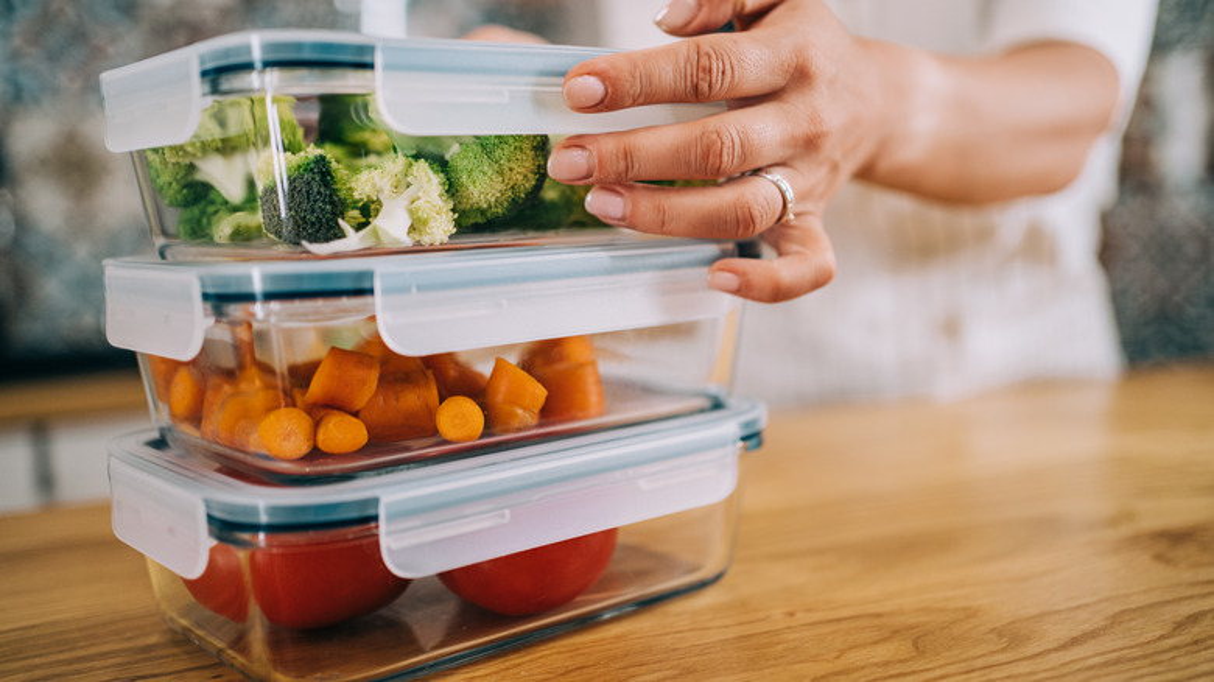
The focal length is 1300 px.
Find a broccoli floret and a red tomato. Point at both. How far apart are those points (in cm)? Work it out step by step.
Broccoli floret: at (221, 151), depth: about 40.0 cm
Red tomato: at (534, 575), depth: about 43.1 cm
Difference in the image plane: about 16.5 cm
Depth difference = 43.1 - 40.0 = 3.1 cm
Straight-line distance = sqrt(difference in the image plane^2 + depth difference^2) = sqrt(16.5^2 + 3.1^2) = 16.8 cm
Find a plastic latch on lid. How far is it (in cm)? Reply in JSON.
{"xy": [551, 513], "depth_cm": 42.7}
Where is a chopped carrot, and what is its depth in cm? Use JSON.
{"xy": [402, 407], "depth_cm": 40.6}
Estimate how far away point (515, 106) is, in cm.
41.5
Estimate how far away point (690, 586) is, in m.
0.484
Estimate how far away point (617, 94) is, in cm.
42.7
